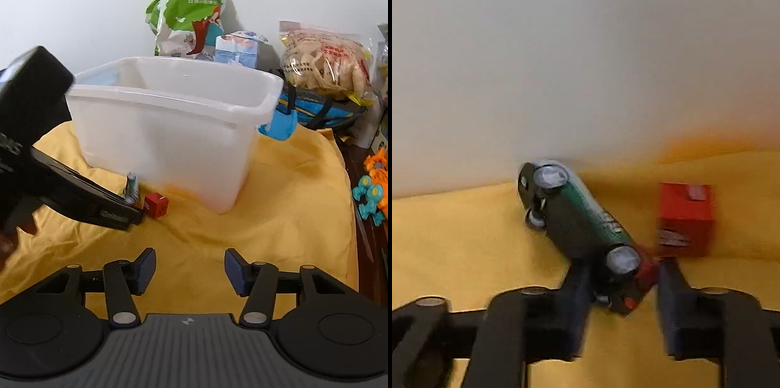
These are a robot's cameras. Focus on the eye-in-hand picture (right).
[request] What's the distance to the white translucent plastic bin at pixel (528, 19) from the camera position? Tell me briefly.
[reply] The camera is 4.5 inches from the white translucent plastic bin at pixel (528, 19).
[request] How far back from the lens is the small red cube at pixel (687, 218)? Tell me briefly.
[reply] The small red cube at pixel (687, 218) sits about 6.6 inches away.
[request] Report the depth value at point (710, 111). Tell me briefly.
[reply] I'd estimate 6.6 inches.
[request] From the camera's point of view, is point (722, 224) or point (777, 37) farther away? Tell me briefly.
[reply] Point (722, 224), I'd say.
